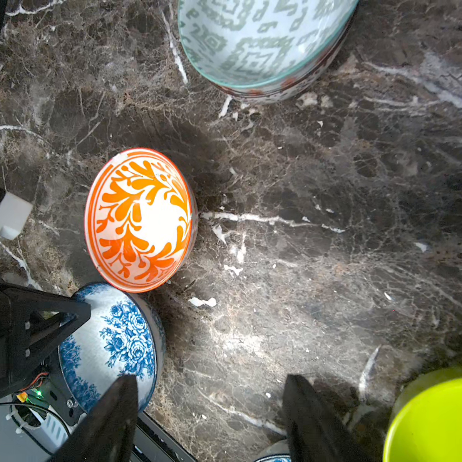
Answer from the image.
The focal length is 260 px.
Right now, the blue-floral bowl at pixel (116, 345) is 21.2 centimeters from the gripper tips.
